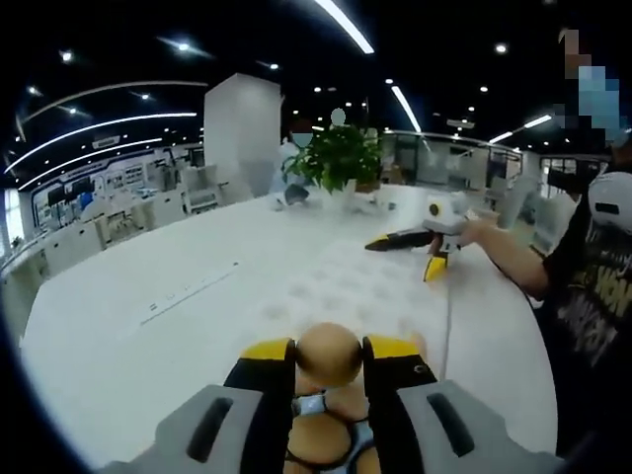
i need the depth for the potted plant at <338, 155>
about 0.690 meters
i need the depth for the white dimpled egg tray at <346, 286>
about 0.292 meters
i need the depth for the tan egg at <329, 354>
about 0.092 meters
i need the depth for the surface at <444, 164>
about 4.798 meters
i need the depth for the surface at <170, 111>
about 2.904 meters
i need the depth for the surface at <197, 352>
about 0.196 meters
